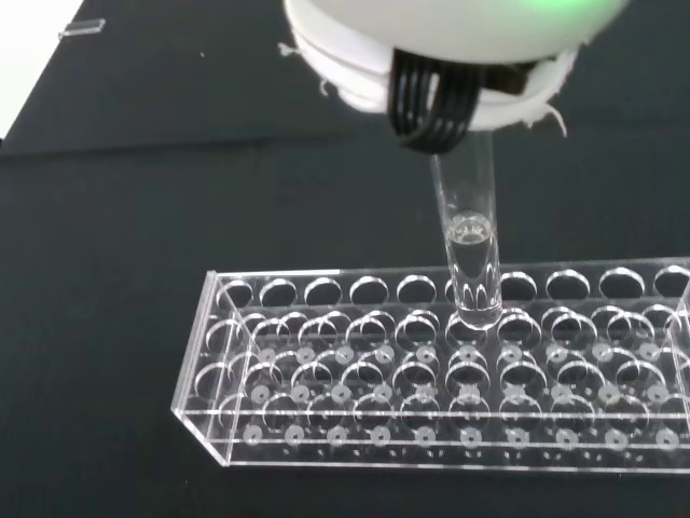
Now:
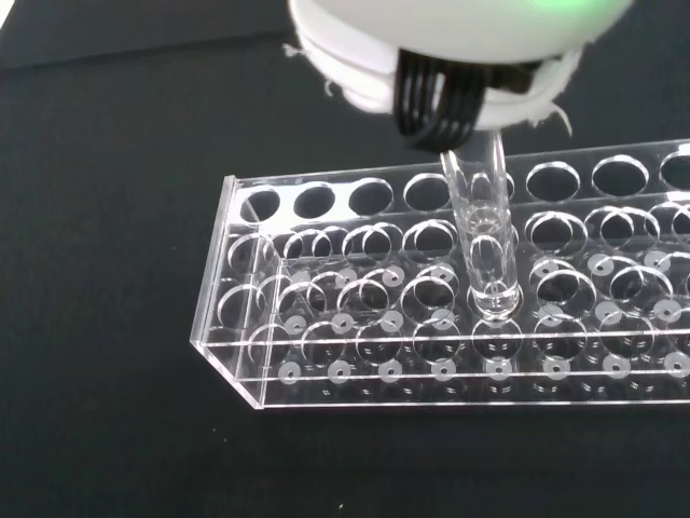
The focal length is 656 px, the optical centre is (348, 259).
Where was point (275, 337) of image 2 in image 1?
[242, 405]
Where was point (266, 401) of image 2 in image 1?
[232, 459]
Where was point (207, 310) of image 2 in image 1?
[187, 381]
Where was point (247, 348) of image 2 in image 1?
[217, 415]
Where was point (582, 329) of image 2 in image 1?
[490, 407]
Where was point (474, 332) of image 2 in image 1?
[405, 407]
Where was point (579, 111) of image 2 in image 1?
[504, 222]
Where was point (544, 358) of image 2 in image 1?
[462, 430]
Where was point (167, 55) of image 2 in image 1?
[163, 153]
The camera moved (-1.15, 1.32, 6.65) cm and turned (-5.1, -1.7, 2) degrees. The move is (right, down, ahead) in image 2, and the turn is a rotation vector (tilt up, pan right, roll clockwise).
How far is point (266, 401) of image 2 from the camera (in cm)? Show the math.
Match in image 1: (232, 459)
Lens distortion: small
Corrected for the turn = (232, 459) rotated by (5.1, 1.7, -2) degrees = (260, 399)
Disparity in x = 260 - 266 = -6 px, too small to triangulate
Estimated depth ≈ 30.2 cm
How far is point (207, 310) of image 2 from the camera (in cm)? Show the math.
Match in image 1: (187, 381)
Lens distortion: small
Corrected for the turn = (187, 381) rotated by (5.1, 1.7, -2) degrees = (213, 326)
Disparity in y = 326 - 310 = 16 px
Pixels from centre = 326 - 259 = 67 px
Depth = (focal length × move down - pixels from centre × move ahead) / disparity = (656 × 1.32 - 67 × 6.65) / 16 = (865.92 - 445.55) / 16 = 420.37 / 16 = 26.3 cm
